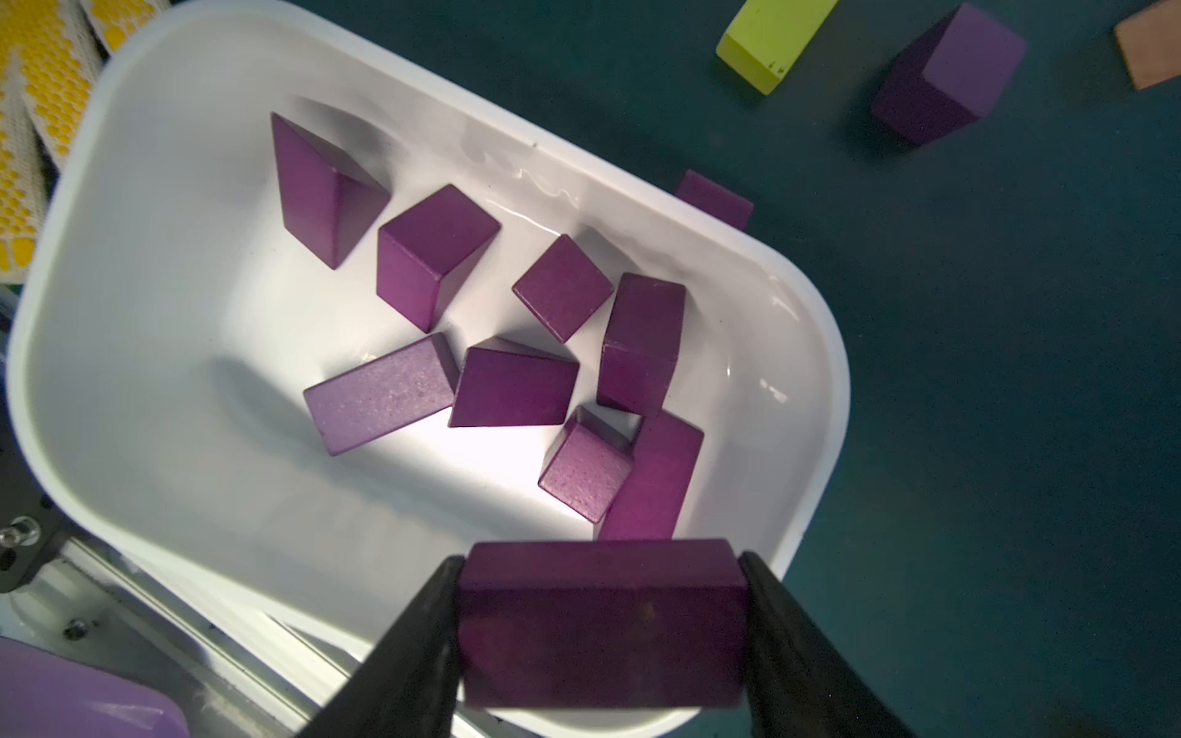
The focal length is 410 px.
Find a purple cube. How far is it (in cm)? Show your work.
Pixel: (432, 244)
Edge pixels: (388, 303), (464, 194)
Span in pixels = √((464 - 388)² + (303 - 194)²) = 133 px
Real span ≈ 5.5 cm
Depth = focal length · real span / span in pixels = 410 · 5.5 / 133 = 17.0 cm
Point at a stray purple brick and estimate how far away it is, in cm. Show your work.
Pixel: (400, 388)
Edge pixels: (371, 361), (400, 427)
Span in pixels = √((400 - 371)² + (427 - 361)²) = 72 px
Real span ≈ 2.9 cm
Depth = focal length · real span / span in pixels = 410 · 2.9 / 72 = 16.5 cm
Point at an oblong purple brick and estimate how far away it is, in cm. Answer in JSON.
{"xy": [514, 380], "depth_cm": 16.5}
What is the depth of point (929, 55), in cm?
16.0
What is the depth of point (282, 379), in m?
0.191
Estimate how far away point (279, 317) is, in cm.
19.0
